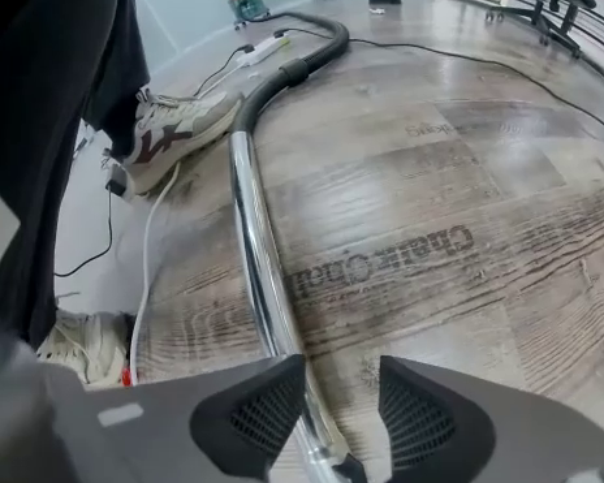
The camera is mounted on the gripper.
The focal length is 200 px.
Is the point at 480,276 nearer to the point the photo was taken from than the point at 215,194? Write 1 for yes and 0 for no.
1

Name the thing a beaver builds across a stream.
A dam

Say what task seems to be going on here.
Vacuuming the floor

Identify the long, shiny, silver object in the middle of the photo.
It is the metal wand of a vacuum cleaner.

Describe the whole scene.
A gripper with two dark, ridged fingers is near a shiny metal vacuum tube that joins a dark flexible hose. The floor has a weathered wood-plank pattern with faded printed lettering, and several cables run across it. Someone in dark trousers and light sneakers is on the left.

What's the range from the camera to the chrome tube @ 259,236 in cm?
20.7 cm

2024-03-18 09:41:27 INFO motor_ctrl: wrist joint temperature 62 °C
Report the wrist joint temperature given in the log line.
The wrist joint temperature is 62 °C.

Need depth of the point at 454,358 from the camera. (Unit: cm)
11.7 cm

